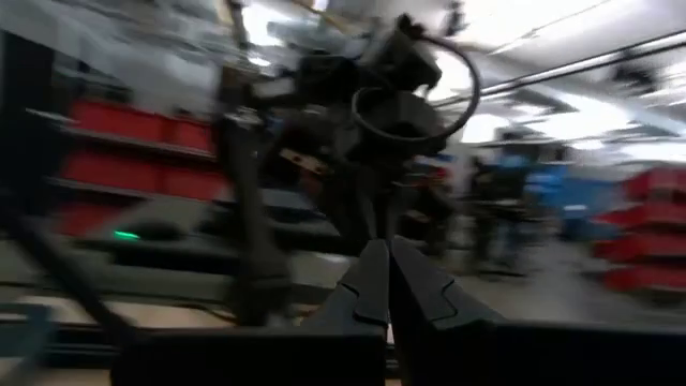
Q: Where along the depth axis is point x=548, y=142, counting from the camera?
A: ~4.57 metres
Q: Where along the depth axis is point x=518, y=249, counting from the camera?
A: ~4.41 metres
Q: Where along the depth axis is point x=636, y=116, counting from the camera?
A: ~4.25 metres
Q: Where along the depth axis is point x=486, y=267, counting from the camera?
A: ~4.44 metres
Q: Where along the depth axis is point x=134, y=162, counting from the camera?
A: ~2.25 metres
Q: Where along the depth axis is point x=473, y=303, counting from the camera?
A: ~0.07 metres
